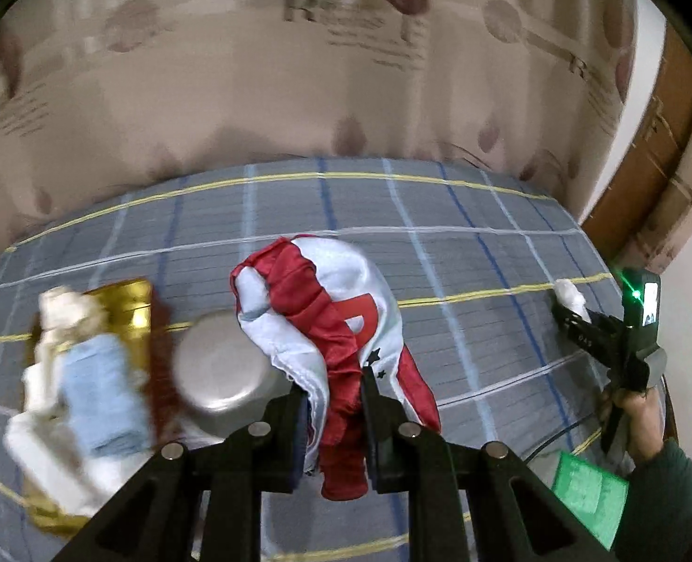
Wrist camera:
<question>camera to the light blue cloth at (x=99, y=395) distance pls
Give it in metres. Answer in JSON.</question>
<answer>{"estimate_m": 0.134}</answer>
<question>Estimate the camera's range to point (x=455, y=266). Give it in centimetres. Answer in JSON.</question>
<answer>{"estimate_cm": 34.0}</answer>
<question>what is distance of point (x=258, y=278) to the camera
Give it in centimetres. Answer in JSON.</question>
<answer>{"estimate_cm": 12.1}</answer>
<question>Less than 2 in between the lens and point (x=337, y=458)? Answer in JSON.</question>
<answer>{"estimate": false}</answer>
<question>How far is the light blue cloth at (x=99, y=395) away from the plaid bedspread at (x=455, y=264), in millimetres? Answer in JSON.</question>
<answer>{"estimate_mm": 386}</answer>
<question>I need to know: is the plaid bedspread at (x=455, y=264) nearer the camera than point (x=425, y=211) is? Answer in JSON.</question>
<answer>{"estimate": true}</answer>
